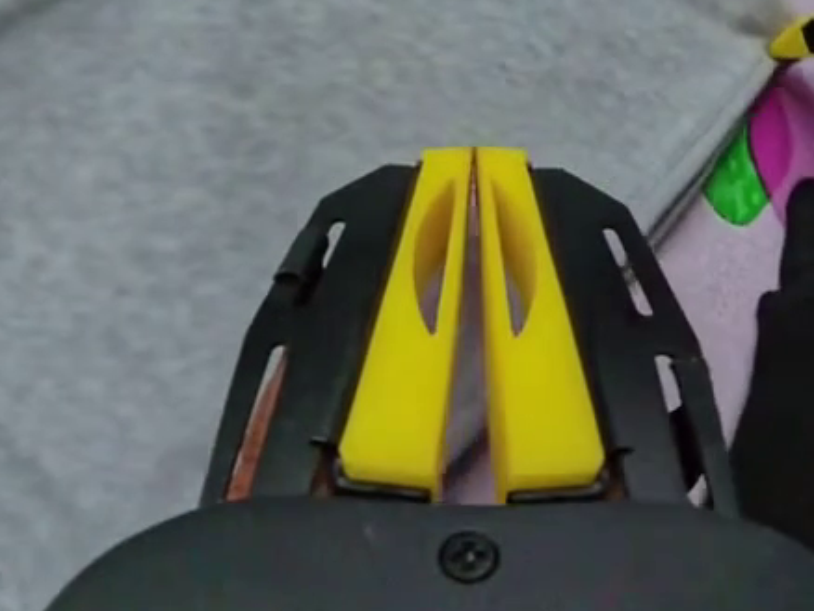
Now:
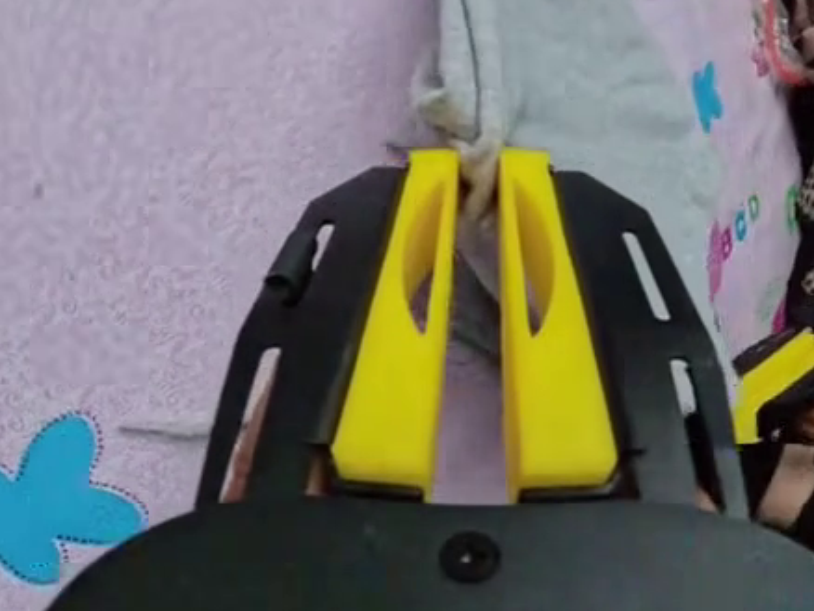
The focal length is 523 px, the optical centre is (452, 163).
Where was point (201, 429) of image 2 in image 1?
out of view
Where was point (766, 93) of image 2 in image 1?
out of view
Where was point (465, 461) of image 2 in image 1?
hidden
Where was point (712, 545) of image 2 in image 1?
on the gripper
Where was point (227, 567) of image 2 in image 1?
on the gripper
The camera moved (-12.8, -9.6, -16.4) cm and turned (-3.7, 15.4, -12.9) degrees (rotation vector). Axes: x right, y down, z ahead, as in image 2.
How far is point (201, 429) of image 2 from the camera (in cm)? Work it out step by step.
Match in image 1: out of view, so can't triangulate
Depth by eye ≈ 23.2 cm
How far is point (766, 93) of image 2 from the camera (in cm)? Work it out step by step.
Match in image 1: out of view, so can't triangulate
Depth by eye ≈ 78.9 cm
